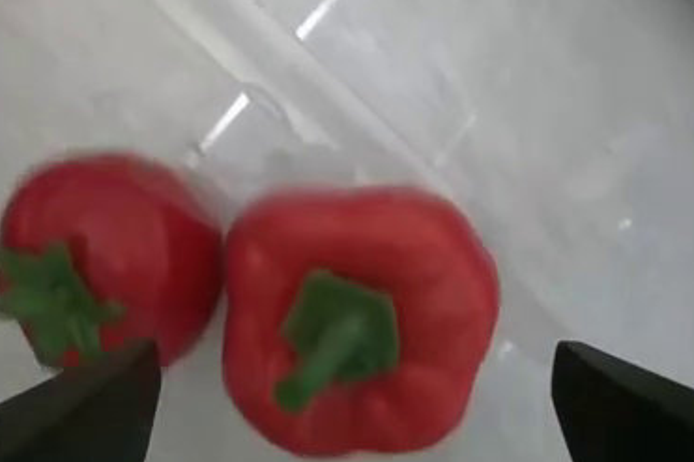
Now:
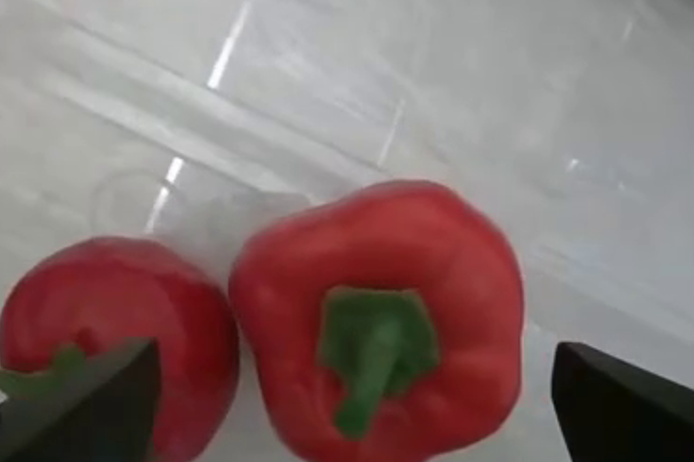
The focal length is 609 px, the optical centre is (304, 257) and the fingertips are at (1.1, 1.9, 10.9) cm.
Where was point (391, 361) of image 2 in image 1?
[347, 353]
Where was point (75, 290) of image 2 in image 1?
[82, 195]
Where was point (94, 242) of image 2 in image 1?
[116, 153]
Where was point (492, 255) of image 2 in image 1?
[476, 285]
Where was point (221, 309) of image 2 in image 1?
[214, 253]
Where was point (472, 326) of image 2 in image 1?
[434, 345]
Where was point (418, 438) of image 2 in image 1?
[352, 431]
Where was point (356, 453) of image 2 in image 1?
[291, 427]
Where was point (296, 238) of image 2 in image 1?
[299, 213]
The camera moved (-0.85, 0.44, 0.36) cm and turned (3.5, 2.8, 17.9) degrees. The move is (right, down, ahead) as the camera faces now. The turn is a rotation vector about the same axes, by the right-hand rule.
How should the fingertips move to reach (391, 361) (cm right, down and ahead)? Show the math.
Same point in image 1: (347, 353)
Lens distortion: small
With the camera's turn undone = (347, 353) rotated by (-3.5, -2.8, -17.9) degrees = (351, 377)
Disparity in x = 351 − 391 = -40 px
Pixels from centre = 351 − 304 = 47 px
Depth = (focal length × move right − pixels from centre × move ahead) ÷ disparity = (609 × (-0.85) − 47 × 0.36) ÷ (-40) = (-517.65 − 16.92) ÷ (-40) = -534.57 ÷ (-40) = 13.4 cm
Right of the camera = (x − centre x) × depth ÷ focal length = (391 − 304) × 13.4 ÷ 609 = 1.9 cm
Down from the camera = (y − centre y) × depth ÷ focal length = (361 − 257) × 13.4 ÷ 609 = 2.3 cm
Offset = (right, down, depth) − fingertips = (1.9, 2.3, 13.4) − (1.1, 1.9, 10.9) = (0.8, 0.4, 2.5) cm
Is that point where the fingertips would close? no
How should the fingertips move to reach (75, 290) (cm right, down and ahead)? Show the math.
Same point in image 1: (82, 195)
Lens distortion: small
With the camera's turn undone = (82, 195) rotated by (-3.5, -2.8, -17.9) degrees = (46, 308)
Disparity in x = 46 − 75 = -29 px
Pixels from centre = 46 − 304 = -258 px
Depth = (focal length × move right − pixels from centre × move ahead) ÷ disparity = (609 × (-0.85) − (-258) × 0.36) ÷ (-29) = (-517.65 − (-92.88)) ÷ (-29) = -424.77 ÷ (-29) = 14.6 cm
Right of the camera = (x − centre x) × depth ÷ focal length = (75 − 304) × 14.6 ÷ 609 = -5.5 cm
Down from the camera = (y − centre y) × depth ÷ focal length = (290 − 257) × 14.6 ÷ 609 = 0.8 cm
Offset = (right, down, depth) − fingertips = (-5.5, 0.8, 14.6) − (1.1, 1.9, 10.9) = (-6.6, -1.1, 3.7) cm
Is that point where the fingertips would close? no
